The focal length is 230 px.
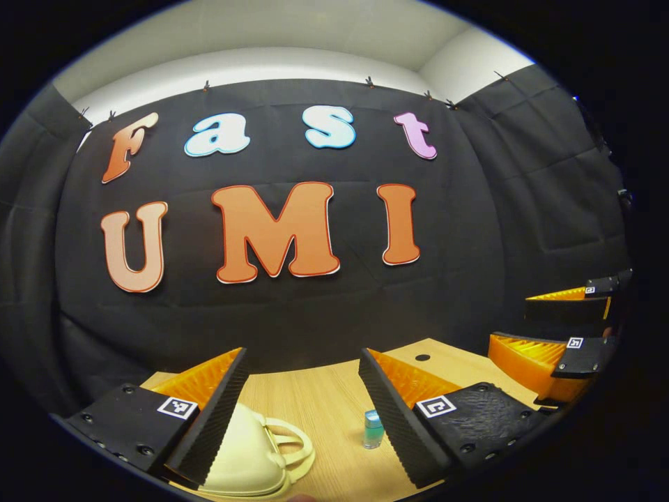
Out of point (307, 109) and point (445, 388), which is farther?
point (307, 109)

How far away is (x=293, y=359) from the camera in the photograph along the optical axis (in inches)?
27.39

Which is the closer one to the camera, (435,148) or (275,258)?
(275,258)

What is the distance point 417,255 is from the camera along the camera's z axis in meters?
0.811

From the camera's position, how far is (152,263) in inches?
21.75

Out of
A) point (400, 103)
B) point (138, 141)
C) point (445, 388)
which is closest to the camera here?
point (445, 388)

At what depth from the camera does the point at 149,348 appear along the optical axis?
54.7 cm

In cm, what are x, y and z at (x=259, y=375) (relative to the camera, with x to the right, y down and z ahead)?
(-25.5, 51.4, 65.7)

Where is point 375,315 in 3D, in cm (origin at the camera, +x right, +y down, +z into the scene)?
(15.2, 26.1, 76.6)

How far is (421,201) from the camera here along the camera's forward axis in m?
0.832

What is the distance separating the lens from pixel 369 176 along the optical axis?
2.572 feet

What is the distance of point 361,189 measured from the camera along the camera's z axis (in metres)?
0.774

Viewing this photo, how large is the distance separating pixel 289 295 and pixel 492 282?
862 millimetres

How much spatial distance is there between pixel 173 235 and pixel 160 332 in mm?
411

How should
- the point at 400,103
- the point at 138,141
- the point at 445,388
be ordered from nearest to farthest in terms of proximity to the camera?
the point at 445,388 < the point at 138,141 < the point at 400,103

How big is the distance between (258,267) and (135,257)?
0.452 metres

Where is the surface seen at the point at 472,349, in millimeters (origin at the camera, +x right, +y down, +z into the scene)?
(645, 490, 778)

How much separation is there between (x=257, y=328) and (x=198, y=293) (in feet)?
0.784

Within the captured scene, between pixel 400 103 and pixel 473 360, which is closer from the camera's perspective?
pixel 473 360

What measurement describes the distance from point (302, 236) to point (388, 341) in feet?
1.801

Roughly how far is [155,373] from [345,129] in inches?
52.94

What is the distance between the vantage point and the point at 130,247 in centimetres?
52.8

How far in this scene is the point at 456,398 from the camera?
6.1cm
